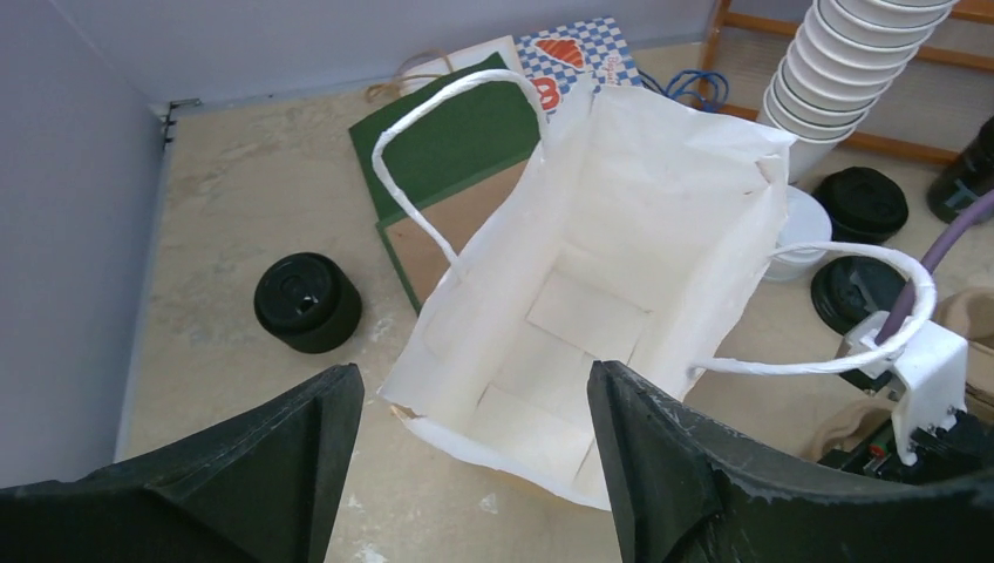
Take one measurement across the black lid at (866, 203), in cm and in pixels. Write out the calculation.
True span ≈ 7.9 cm
Opposite edges: (832, 219), (899, 189)
Span in the image = √((899 − 832)² + (219 − 189)²) = 73 px
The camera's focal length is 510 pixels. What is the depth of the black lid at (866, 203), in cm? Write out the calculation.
Depth = focal length × true span ÷ span in the image = 510 × 7.9 ÷ 73 = 55.2 cm
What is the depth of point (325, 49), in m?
0.638
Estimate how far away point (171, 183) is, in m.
0.606
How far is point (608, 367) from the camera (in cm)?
14.2
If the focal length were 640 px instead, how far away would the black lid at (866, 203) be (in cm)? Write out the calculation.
Depth = focal length × true span ÷ span in the image = 640 × 7.9 ÷ 73 = 69.3 cm
